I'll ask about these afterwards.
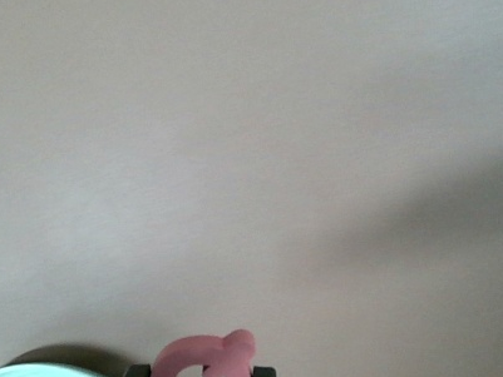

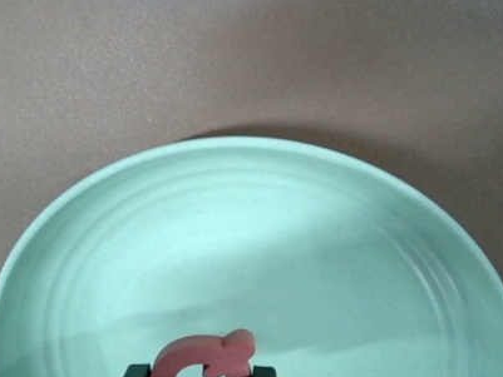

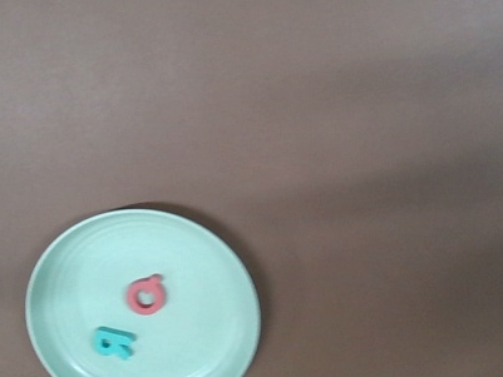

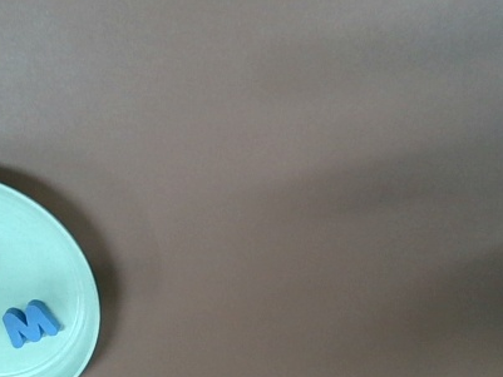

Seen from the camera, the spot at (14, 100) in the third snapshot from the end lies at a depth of 18.0 cm.
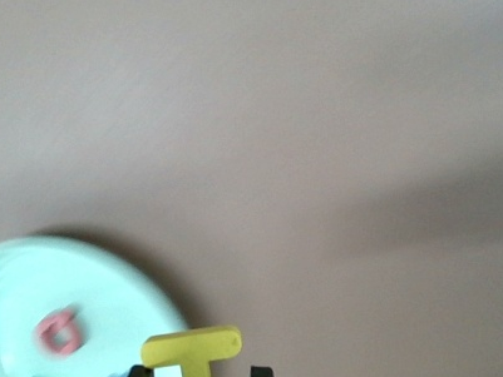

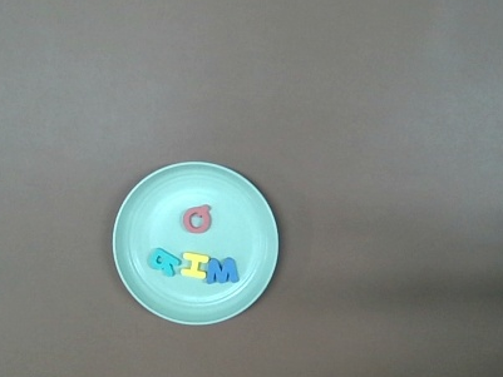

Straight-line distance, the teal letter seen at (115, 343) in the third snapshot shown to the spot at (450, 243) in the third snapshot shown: 30.9 cm.
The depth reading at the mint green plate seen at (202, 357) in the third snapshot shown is 43.2 cm.
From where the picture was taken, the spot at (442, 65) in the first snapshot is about 27.4 cm away.
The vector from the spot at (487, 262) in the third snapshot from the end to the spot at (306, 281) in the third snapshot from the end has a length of 14.3 cm.
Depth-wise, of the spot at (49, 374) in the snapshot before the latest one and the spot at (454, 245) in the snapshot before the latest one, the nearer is the spot at (454, 245) in the snapshot before the latest one.
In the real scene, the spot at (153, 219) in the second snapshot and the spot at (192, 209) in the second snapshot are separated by 1.6 cm, point to point.
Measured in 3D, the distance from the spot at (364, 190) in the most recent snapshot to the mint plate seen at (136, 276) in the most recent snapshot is 30.1 cm.
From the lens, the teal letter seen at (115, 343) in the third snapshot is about 42.4 cm away.
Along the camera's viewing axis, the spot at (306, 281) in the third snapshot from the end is 37.8 cm out.
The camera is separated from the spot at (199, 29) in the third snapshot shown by 38.3 cm.
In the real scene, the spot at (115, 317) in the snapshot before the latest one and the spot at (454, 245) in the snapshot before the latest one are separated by 22.4 cm, point to point.
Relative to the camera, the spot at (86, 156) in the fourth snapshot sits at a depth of 34.2 cm.
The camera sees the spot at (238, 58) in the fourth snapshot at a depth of 33.4 cm.
